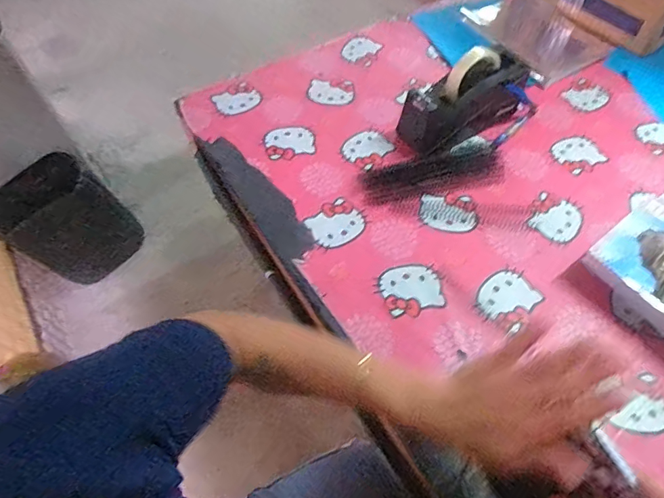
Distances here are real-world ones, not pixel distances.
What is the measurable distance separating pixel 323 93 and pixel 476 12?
1.669 ft

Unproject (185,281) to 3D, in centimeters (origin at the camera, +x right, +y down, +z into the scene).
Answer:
(-56.3, 12.4, 180.2)

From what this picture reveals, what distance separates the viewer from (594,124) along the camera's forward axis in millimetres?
743

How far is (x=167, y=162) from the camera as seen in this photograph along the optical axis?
78.08 inches

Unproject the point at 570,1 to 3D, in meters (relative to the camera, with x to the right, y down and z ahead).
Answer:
(0.493, -0.513, 0.908)

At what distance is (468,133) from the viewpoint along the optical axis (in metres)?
0.704

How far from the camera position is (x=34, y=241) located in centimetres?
151.8

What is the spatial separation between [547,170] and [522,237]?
0.476 feet

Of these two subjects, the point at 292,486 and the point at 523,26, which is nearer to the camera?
the point at 292,486

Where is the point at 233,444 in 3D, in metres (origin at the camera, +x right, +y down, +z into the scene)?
(-0.263, 0.525, 1.239)

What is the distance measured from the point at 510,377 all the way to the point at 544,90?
2.048 ft

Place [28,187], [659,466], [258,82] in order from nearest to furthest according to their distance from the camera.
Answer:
[659,466]
[258,82]
[28,187]

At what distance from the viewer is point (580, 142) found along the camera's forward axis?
0.715 meters

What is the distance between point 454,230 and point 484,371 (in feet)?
0.962

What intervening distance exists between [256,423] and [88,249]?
2.914 ft

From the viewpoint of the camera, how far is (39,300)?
5.332 feet

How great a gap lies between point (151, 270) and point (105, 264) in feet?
0.501

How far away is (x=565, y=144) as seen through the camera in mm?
715

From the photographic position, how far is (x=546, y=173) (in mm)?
684

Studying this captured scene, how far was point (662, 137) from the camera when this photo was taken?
2.343ft

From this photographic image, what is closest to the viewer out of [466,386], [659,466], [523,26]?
[466,386]

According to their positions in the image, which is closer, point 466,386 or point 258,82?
point 466,386

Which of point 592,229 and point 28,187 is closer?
point 592,229
